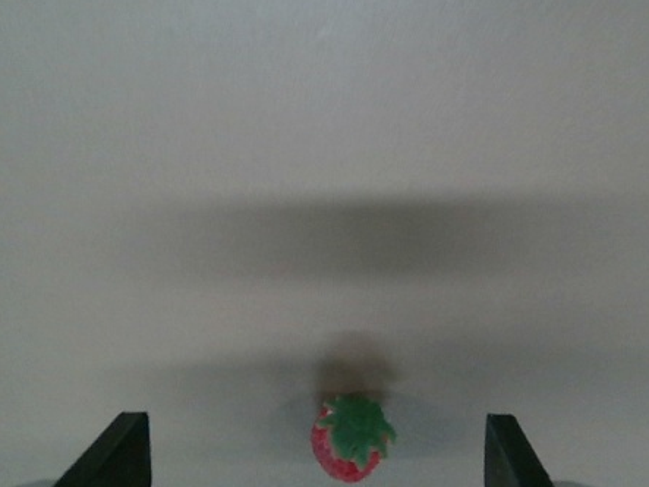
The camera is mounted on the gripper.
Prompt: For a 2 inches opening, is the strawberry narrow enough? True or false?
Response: True

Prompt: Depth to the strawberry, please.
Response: 8.2 inches

